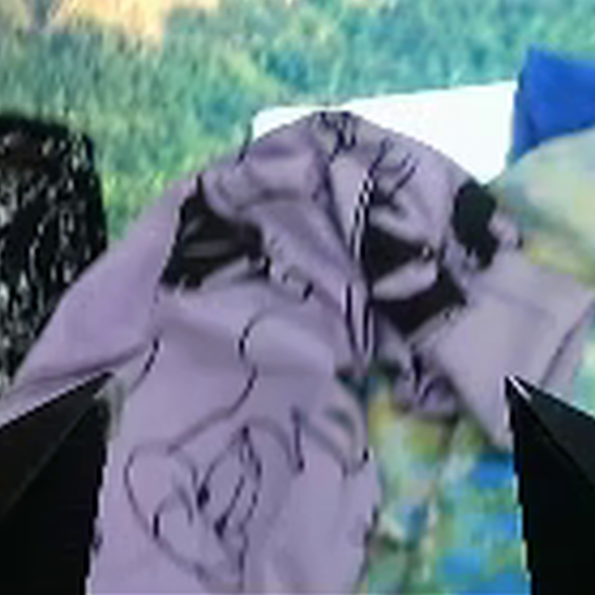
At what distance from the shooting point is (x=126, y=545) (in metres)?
0.42

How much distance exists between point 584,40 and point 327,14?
130mm

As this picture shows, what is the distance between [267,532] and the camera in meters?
0.41

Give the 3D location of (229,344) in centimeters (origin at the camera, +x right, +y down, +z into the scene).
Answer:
(-3.0, 2.1, 43.2)

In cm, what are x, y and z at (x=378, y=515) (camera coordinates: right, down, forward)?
(3.5, 9.5, 42.7)

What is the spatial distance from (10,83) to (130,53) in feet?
0.21

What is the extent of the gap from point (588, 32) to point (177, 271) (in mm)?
239

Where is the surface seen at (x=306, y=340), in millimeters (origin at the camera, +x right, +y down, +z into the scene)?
(4, 19, 425)

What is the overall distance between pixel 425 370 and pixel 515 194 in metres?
0.10

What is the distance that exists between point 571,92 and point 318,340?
17.4 cm

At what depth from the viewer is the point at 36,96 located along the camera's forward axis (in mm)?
510

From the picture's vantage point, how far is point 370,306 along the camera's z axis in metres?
0.43

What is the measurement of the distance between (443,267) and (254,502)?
133mm

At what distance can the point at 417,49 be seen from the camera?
0.50 metres

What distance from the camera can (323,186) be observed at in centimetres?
44.7

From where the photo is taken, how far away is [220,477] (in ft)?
1.38

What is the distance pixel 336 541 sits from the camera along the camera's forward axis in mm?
399

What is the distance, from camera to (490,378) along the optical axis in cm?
42.0
